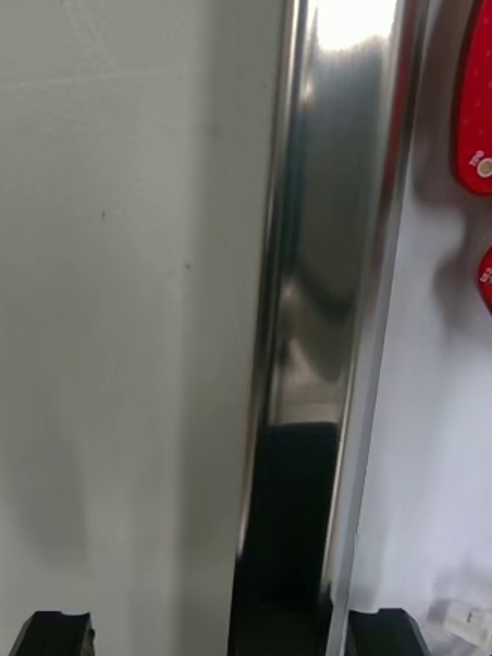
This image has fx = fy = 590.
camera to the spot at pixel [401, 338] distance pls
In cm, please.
9.5 cm
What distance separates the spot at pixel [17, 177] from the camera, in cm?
8.9 cm
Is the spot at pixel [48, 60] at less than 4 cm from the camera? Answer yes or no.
no
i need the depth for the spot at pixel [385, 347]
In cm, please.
9.5 cm
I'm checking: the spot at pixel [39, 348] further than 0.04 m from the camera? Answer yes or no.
yes
